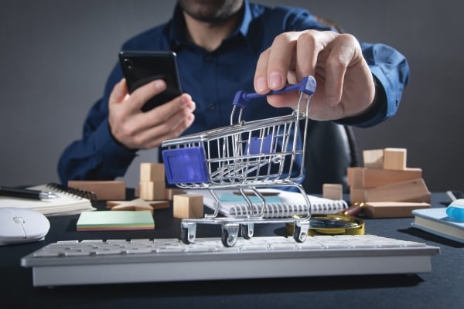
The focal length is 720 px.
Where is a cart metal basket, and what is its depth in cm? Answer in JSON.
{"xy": [243, 163], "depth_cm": 54.2}
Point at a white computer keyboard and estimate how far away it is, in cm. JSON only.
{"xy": [222, 259], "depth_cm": 47.2}
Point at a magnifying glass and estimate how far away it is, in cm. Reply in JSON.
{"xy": [334, 223], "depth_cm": 60.5}
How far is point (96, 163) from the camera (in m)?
1.037
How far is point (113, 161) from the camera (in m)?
1.033
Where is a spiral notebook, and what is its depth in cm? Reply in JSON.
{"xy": [273, 203], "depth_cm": 67.5}
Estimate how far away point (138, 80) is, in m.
0.872
